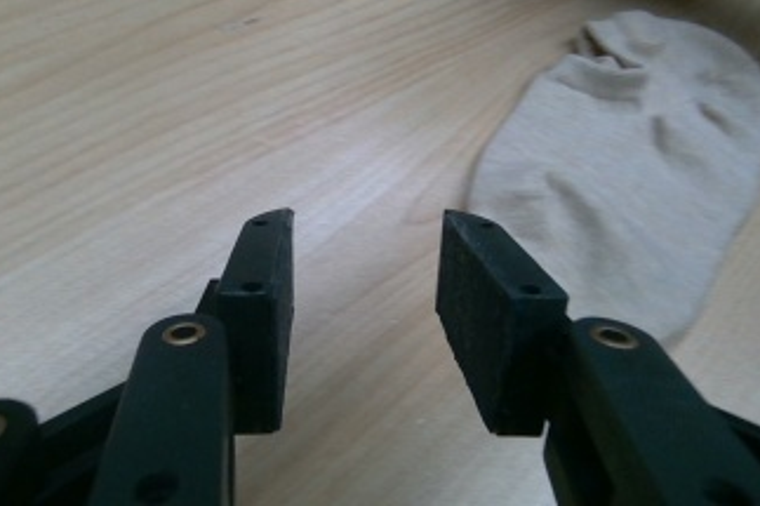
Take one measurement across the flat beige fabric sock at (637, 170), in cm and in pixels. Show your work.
Real span ≈ 8.8 cm
Edges: (514, 109), (739, 222)
Span in pixels = √((739 − 514)² + (222 − 109)²) = 252 px
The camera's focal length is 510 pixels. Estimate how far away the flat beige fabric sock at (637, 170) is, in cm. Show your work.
Distance = focal length × real span / span in pixels = 510 × 8.8 / 252 = 17.8 cm
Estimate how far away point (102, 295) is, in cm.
14.2
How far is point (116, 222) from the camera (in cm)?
15.4
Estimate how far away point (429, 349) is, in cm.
14.4
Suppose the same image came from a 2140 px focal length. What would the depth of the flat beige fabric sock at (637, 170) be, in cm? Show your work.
Distance = focal length × real span / span in pixels = 2140 × 8.8 / 252 = 74.7 cm
